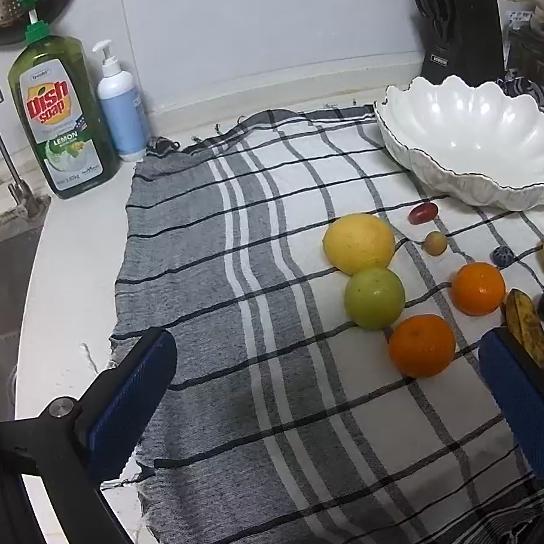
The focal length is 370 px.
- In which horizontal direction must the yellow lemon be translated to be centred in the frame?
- Left
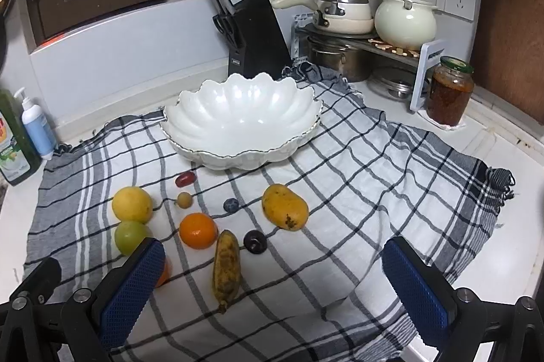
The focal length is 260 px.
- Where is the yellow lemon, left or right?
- Left
